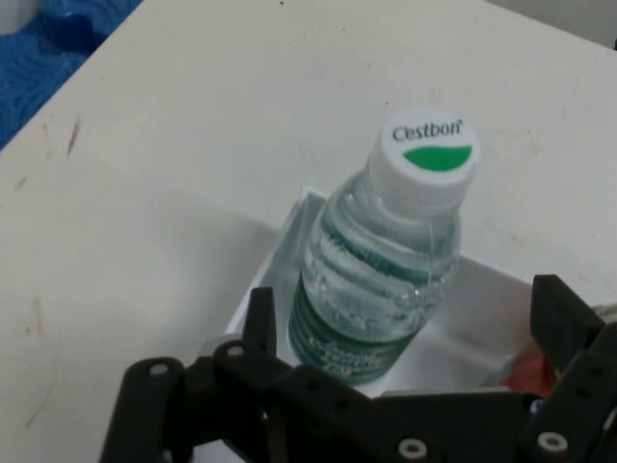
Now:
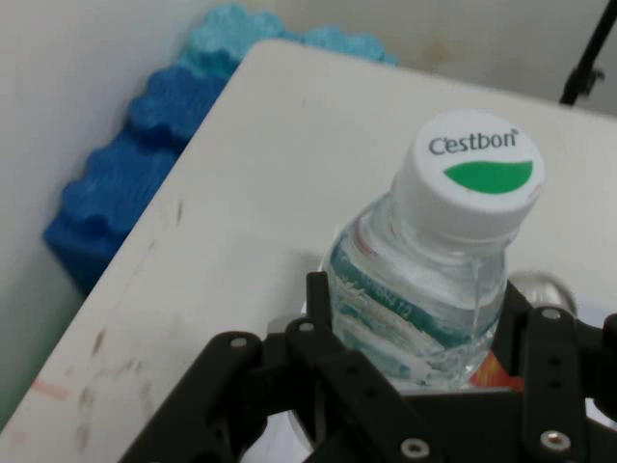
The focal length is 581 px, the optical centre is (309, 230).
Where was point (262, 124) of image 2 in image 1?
[219, 27]
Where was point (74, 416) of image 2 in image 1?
out of view
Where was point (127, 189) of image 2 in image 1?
[15, 98]
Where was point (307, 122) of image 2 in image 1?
[283, 32]
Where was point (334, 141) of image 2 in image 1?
[319, 62]
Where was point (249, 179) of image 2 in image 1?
[188, 102]
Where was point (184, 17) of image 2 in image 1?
out of view
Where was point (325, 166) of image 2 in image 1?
[302, 96]
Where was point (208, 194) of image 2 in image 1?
[124, 115]
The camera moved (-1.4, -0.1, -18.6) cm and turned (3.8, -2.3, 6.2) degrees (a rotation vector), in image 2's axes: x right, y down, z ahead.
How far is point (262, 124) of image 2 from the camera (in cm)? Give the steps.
In image 1: (219, 27)
Lens distortion: small
Without the rotation = (219, 27) rotated by (-3.8, 2.3, -6.2) degrees = (226, 80)
Parallax in y = 80 - 124 = -44 px
Pixels from centre = 80 - 230 = -150 px
Depth = (focal length · move down - pixels from centre · move ahead) / parallax = (581 · (-0.1) - (-150) · (-18.6)) / (-44) = (-58.1 - 2790) / (-44) = -2848.1 / (-44) = 64.7 cm
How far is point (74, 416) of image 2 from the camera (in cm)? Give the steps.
In image 1: out of view, so can't triangulate
Estimated depth ≈ 47.2 cm
